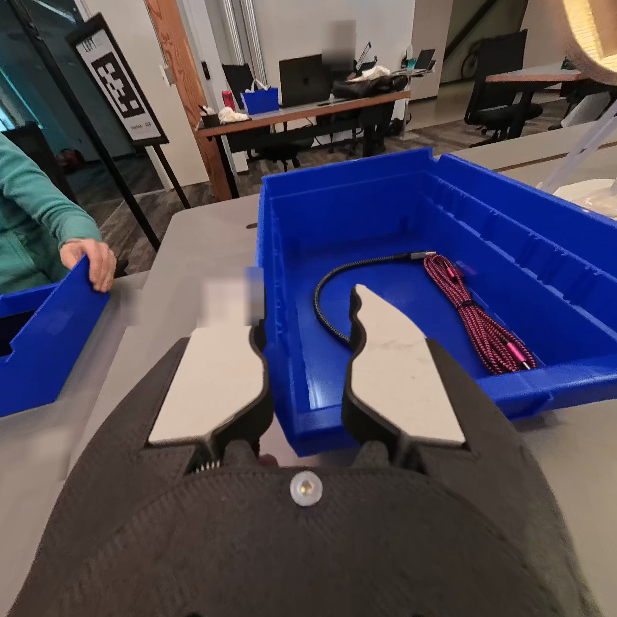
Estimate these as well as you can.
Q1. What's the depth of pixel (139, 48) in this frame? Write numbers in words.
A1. two hundred seventy-four centimetres

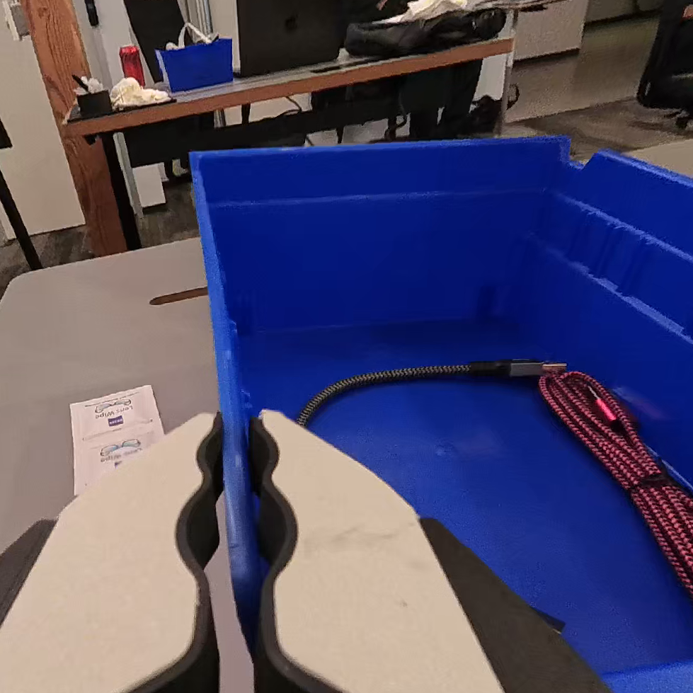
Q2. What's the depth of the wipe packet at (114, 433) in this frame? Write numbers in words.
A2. thirty-three centimetres

